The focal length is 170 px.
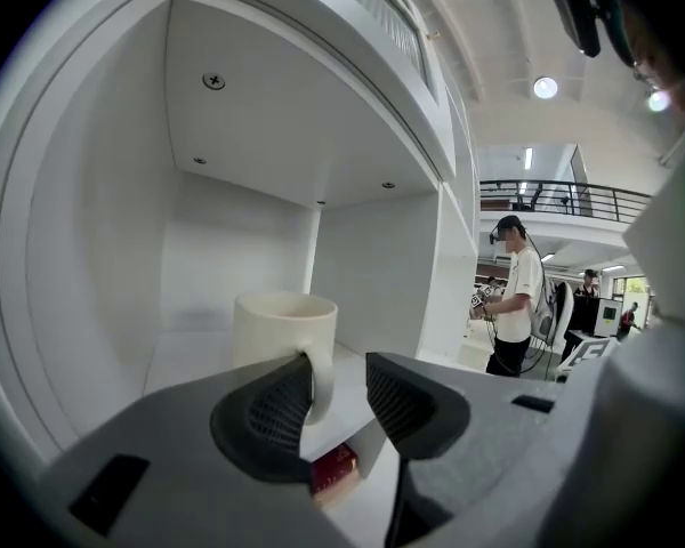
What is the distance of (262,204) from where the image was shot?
26.3 cm

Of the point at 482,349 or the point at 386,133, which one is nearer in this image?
the point at 386,133

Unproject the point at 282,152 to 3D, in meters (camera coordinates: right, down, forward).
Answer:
(-0.057, -0.117, 0.139)

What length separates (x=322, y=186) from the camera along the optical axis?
0.214 meters

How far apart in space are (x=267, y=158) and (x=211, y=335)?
25.1 cm

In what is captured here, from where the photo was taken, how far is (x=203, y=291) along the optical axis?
8.53 inches

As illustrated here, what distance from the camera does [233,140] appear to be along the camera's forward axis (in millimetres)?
116

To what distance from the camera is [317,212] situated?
343 millimetres

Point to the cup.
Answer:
(284, 328)

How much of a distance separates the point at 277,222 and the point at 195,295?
18.1 centimetres

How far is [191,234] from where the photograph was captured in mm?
194

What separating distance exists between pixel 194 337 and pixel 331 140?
11.47 inches

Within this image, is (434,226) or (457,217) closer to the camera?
(434,226)

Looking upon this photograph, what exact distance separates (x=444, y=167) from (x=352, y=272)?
0.181 meters

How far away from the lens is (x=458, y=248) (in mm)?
532

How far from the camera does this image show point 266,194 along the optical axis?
26.5 centimetres

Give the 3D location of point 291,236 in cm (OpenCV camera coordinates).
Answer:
(-9.6, -7.0, 31.3)

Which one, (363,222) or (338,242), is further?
(338,242)
